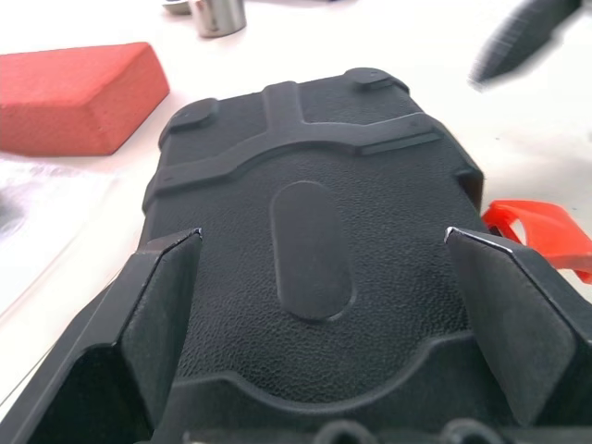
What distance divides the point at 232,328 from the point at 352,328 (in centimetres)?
3.3

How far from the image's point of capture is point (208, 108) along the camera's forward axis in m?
0.191

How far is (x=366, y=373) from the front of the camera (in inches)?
3.55

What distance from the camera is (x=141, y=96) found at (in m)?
0.299

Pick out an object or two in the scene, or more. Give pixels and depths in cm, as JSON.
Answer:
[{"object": "lid", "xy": [311, 240], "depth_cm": 12.0}]

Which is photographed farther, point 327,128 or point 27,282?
point 27,282

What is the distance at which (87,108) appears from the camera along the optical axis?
262 mm

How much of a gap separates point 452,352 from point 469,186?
0.070 m

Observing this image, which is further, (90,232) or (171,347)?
(90,232)

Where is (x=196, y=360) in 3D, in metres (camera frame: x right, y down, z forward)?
(-0.026, 0.036, 0.095)

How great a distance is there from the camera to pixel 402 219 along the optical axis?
122 mm

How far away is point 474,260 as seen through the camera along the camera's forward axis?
0.087m

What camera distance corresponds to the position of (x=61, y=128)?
0.273 metres

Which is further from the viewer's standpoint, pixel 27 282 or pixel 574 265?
pixel 27 282

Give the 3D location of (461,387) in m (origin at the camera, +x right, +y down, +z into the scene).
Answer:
(0.037, 0.037, 0.082)

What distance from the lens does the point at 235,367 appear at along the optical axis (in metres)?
0.093

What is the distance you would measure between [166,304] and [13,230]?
0.208m
